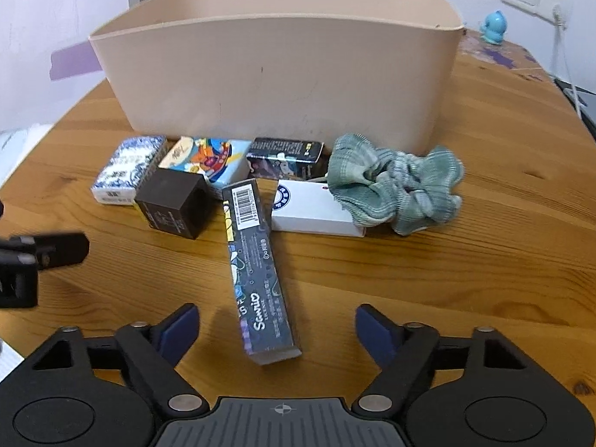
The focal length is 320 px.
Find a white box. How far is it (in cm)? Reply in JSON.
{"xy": [304, 205], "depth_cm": 20.3}
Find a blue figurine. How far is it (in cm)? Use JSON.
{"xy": [494, 28], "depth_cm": 40.9}
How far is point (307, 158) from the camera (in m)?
0.216
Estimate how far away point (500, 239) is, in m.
0.193
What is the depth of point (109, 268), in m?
0.203
